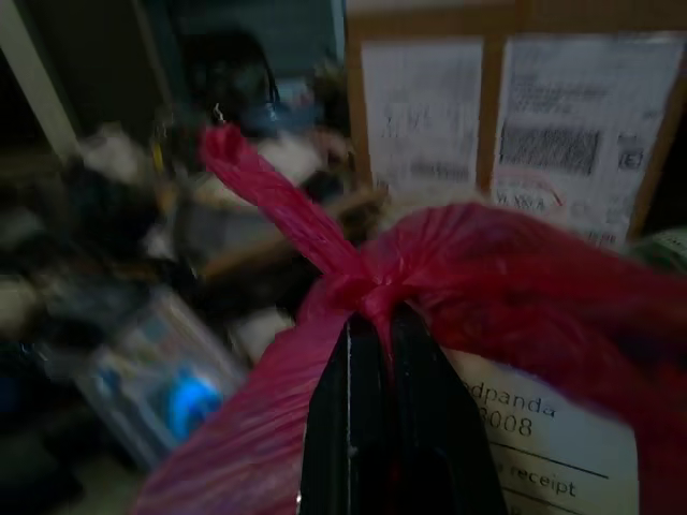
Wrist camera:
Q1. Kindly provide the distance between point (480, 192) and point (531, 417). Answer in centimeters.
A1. approximately 27.4 cm

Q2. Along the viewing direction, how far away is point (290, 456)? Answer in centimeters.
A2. approximately 9.4 cm

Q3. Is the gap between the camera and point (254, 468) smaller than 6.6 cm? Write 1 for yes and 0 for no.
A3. 0

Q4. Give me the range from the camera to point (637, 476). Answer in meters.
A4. approximately 0.082 m

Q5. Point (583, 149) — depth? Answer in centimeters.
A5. approximately 28.6 cm

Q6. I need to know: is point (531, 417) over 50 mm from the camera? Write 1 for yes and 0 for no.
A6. 1

